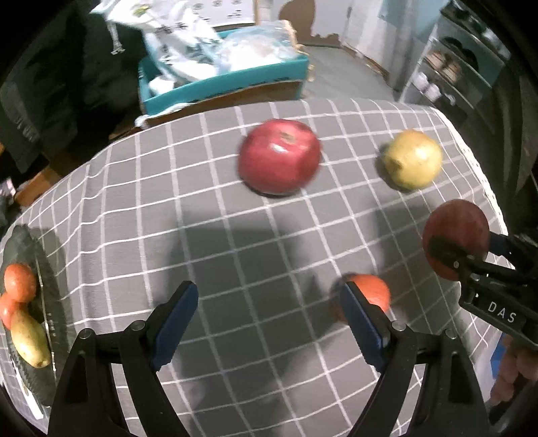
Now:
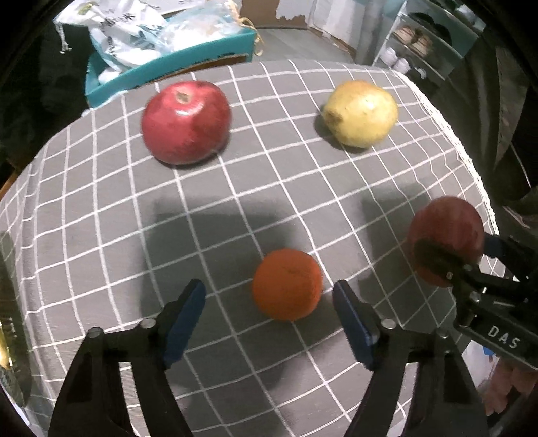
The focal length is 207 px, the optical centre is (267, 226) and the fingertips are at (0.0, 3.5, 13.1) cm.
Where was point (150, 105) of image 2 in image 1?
[253, 138]
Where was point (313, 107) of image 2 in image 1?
[374, 148]
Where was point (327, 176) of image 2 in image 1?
[386, 214]
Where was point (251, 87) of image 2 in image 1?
[323, 125]
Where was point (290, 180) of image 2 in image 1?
[358, 215]
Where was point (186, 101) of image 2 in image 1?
[290, 141]
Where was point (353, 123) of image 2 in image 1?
[410, 171]
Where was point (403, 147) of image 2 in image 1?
[441, 186]
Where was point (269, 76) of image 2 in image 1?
[338, 115]
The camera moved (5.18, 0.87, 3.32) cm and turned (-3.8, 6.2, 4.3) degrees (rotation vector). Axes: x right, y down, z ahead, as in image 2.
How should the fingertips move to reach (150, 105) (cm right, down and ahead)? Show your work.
Match in image 1: (253, 138)
Lens distortion: too large to triangulate
Depth by eye ≈ 11.1 cm
Right of the camera ≈ -8.4 cm
Down from the camera ≈ -8.7 cm
From the fingertips = (right, down, depth) − fingertips = (-8.4, -8.7, 11.1) − (0.0, 3.5, 13.1) = (-8.4, -12.2, -2.0) cm
Between the fingers? no
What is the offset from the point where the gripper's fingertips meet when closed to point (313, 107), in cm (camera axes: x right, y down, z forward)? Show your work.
Match in image 1: (374, 148)
Lens distortion: too large to triangulate
Depth by eye ≈ 20.0 cm
Right of the camera ≈ 5.2 cm
Down from the camera ≈ -13.4 cm
From the fingertips = (right, down, depth) − fingertips = (5.2, -13.4, 20.0) − (0.0, 3.5, 13.1) = (5.2, -16.9, 6.9) cm
Between the fingers? no
